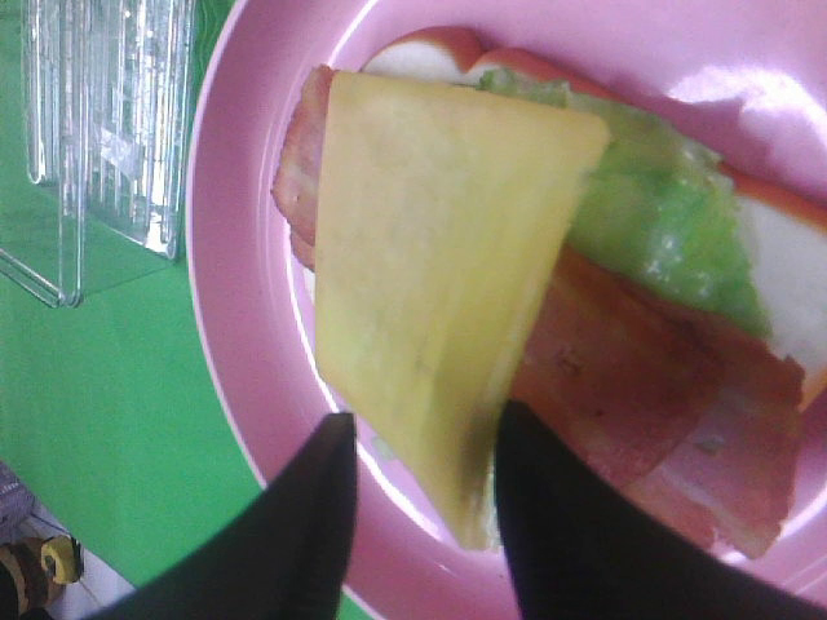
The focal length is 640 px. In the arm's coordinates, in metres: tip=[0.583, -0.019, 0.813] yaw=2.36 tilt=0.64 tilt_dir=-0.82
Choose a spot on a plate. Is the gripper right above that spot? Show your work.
Plate: pixel (695, 58)
Where the gripper would land: (434, 437)
Error right in the picture ≈ 0.023 m
Error up in the picture ≈ 0.069 m
Picture right, in the arm's axes = (cos(yaw), sin(yaw)) = (cos(2.36), sin(2.36)) = (-0.710, 0.704)
Picture up, in the arm's axes = (-sin(yaw), cos(yaw)) = (-0.704, -0.710)
Move = error right × picture right + error up × picture up = 0.023 × (-0.710, 0.704) + 0.069 × (-0.704, -0.710) = (-0.065, -0.033) m
Target = tip + move = (0.583, -0.019) + (-0.065, -0.033) = (0.518, -0.052) m
Length of the move = √((-0.065)² + (-0.033)²) = 0.073 m
Lined up (within 0.02 m)? 0.073 ≥ 0.02, so no
